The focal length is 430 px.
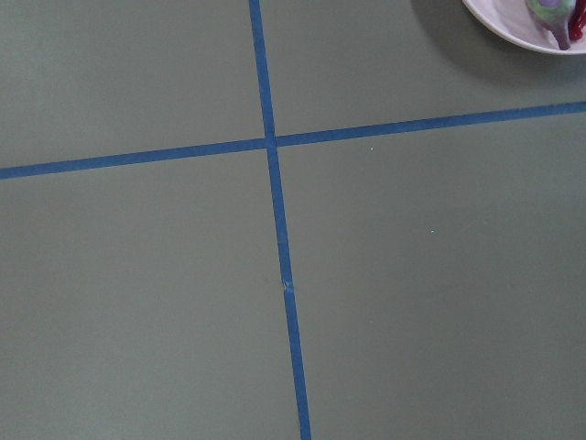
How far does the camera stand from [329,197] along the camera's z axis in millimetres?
397

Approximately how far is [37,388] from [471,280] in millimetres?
418

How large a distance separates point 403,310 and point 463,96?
0.207 m

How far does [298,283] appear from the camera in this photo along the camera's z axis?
39.8 cm

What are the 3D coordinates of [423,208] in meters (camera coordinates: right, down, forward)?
(0.121, -0.013, 0.397)

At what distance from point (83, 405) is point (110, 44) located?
33.7 centimetres

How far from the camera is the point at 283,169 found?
396 mm

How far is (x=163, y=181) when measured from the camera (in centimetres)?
39.5

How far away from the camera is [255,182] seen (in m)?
0.396

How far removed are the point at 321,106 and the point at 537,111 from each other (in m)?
0.201

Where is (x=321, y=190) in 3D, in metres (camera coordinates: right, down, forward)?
(0.026, -0.030, 0.397)

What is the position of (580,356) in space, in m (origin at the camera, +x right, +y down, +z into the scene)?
(0.272, 0.126, 0.400)

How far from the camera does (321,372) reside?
0.399 metres

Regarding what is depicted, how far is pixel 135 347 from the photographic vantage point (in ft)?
1.303

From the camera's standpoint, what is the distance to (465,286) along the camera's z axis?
0.399 meters

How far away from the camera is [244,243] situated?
0.397 m

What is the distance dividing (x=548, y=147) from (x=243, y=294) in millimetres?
316

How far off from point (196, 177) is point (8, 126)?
0.593ft
